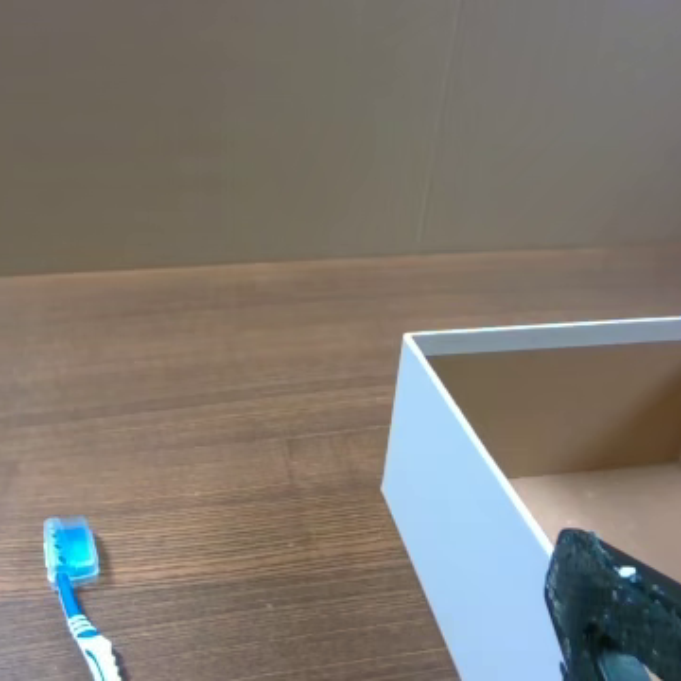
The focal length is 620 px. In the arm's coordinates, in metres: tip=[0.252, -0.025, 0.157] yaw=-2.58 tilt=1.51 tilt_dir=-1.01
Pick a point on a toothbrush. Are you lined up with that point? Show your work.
Toothbrush: at (72, 558)
Going straight down, the gripper lands: below the picture
Gap right in the picture ~ -0.084 m
Gap up in the picture ~ 0.135 m
Picture right, in the arm's axes = (cos(yaw), sin(yaw)) = (cos(-2.58), sin(-2.58)) = (-0.846, -0.533)
Picture up, in the arm's axes = (-sin(yaw), cos(yaw)) = (0.533, -0.846)
Move = gap right * picture right + gap up * picture up = -0.084 * (-0.846, -0.533) + 0.135 * (0.533, -0.846) = (0.143, -0.069) m
Target = tip + move = (0.252, -0.025) + (0.143, -0.069) = (0.395, -0.094) m
Length of the move = sqrt(0.143**2 + (-0.069)**2) = 0.159 m
Lined up (within 0.02 m)? 0.159 >= 0.02, so no
